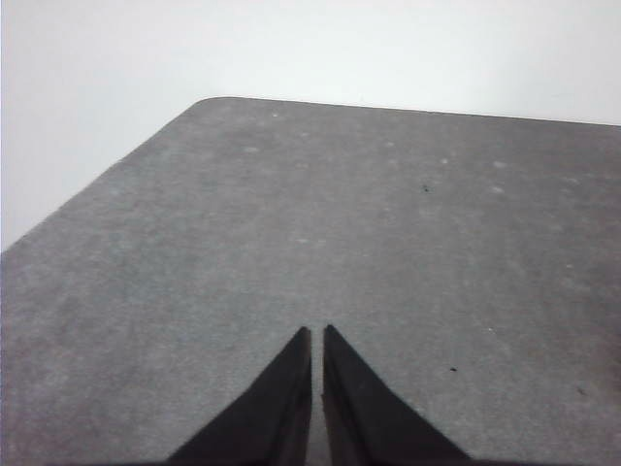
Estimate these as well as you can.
- front-most of the surface at [29, 75], the surface at [405, 276]: the surface at [405, 276]
- line length the surface at [4, 187] to the surface at [405, 276]: 82.4 centimetres
- the surface at [383, 90] depth from viewpoint: 69.7 centimetres
- the surface at [4, 187] distance from lens: 82.9 centimetres
- the surface at [484, 258] depth value: 36.8 centimetres
- depth at the surface at [205, 423]: 23.0 centimetres
